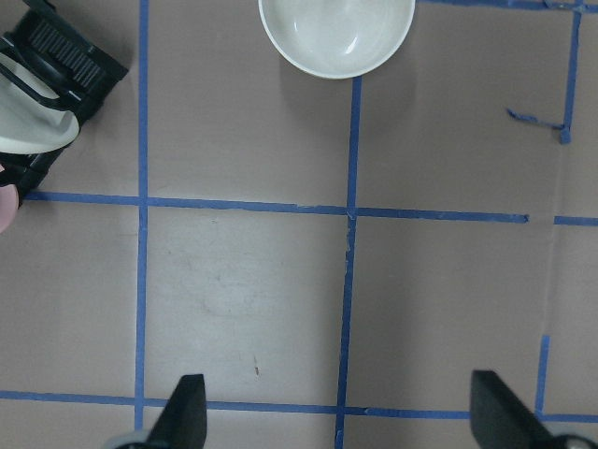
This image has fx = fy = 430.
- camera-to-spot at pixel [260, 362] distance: 516 mm
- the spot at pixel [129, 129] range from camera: 490 mm
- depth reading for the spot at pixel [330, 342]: 515 mm
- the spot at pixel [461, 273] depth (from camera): 508 mm
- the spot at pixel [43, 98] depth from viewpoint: 431 mm
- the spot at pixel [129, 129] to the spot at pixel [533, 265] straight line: 491 mm
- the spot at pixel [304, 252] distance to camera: 505 mm
